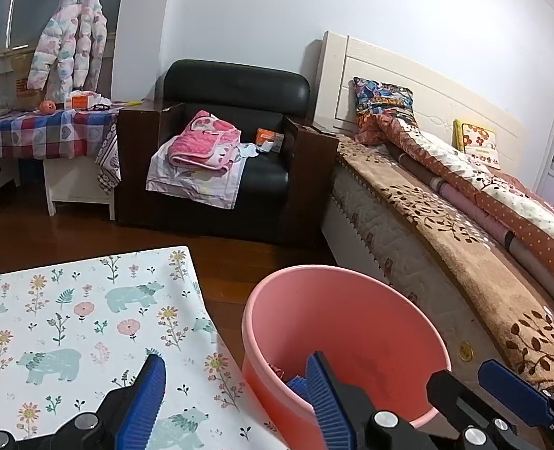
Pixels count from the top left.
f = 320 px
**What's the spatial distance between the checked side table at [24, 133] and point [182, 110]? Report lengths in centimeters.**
80.3 cm.

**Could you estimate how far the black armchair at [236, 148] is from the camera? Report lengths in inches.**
54.0 in.

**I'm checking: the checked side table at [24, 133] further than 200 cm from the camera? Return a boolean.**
False

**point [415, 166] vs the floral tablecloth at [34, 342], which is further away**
Point [415, 166].

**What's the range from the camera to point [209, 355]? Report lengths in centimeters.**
26.3 cm.

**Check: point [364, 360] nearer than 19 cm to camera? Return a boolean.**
False

